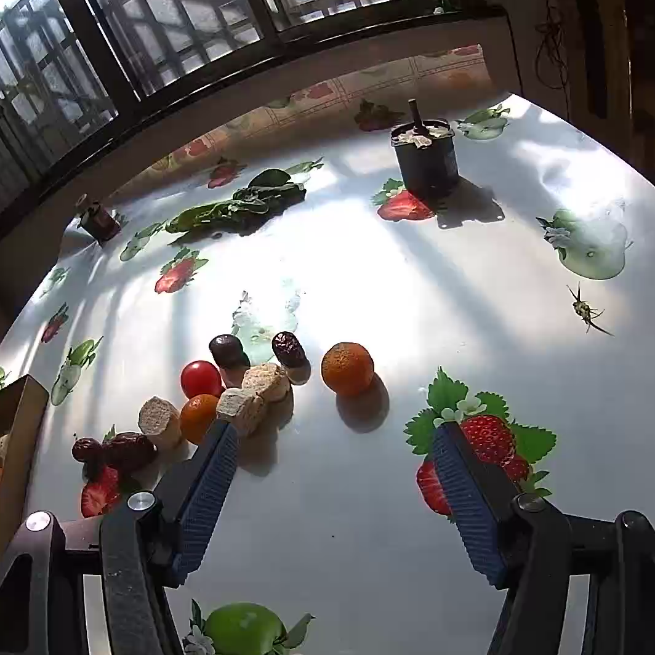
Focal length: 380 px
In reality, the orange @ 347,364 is 3 cm wide.
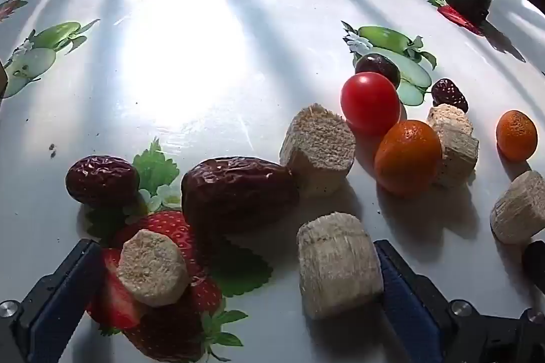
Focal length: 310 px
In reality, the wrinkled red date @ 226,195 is 3 cm wide.
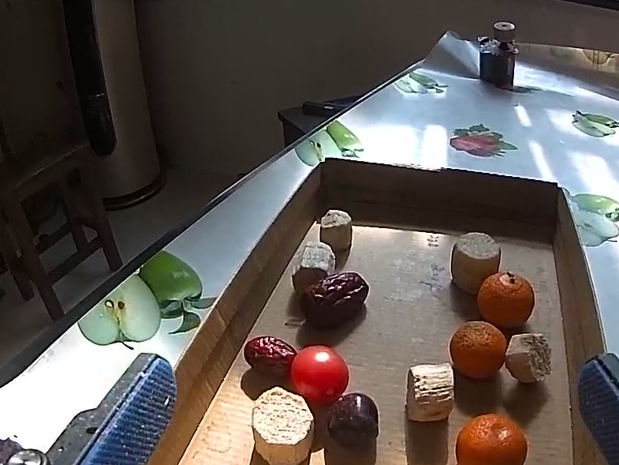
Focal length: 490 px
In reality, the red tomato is 3 cm wide.
